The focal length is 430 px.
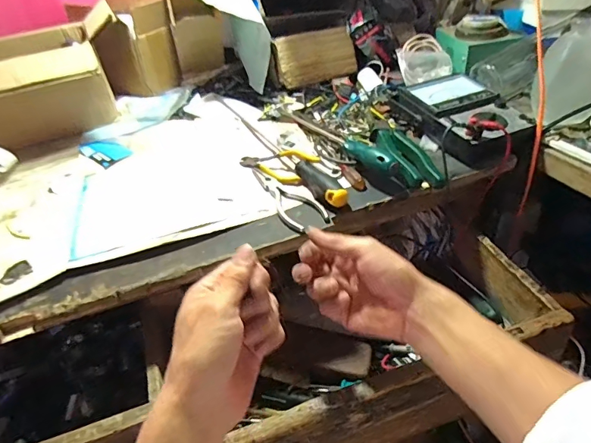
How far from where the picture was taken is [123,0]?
0.819m

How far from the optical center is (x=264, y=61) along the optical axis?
0.753 metres

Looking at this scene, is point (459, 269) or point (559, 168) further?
point (459, 269)

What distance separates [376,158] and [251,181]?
16.9 centimetres

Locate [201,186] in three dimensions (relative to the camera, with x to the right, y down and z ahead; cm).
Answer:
(-12.9, -4.9, 59.9)

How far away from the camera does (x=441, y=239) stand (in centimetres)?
63.3

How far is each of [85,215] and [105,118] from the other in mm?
261

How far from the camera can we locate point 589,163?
1.729 ft

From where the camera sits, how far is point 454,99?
1.995 ft

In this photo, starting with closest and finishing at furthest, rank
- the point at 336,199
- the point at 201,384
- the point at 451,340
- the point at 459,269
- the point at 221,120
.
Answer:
the point at 201,384, the point at 451,340, the point at 336,199, the point at 459,269, the point at 221,120

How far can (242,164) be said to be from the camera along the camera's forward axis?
24.41 inches

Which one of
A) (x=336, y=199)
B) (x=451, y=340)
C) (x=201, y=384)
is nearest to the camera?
(x=201, y=384)

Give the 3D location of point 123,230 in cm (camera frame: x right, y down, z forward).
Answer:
(-21.4, 1.1, 54.1)

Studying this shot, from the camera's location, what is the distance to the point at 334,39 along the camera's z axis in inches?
29.56

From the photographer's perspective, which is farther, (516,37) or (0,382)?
(516,37)

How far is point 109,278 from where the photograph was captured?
1.540 feet

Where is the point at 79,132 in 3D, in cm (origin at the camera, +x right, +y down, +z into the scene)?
(-37.8, -15.6, 76.3)

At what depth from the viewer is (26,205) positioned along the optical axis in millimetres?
609

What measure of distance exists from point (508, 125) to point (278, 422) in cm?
46.1

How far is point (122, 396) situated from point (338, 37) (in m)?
0.640

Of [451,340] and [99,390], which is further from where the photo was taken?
[99,390]

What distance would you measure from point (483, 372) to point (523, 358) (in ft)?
0.110

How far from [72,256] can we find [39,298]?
0.062m
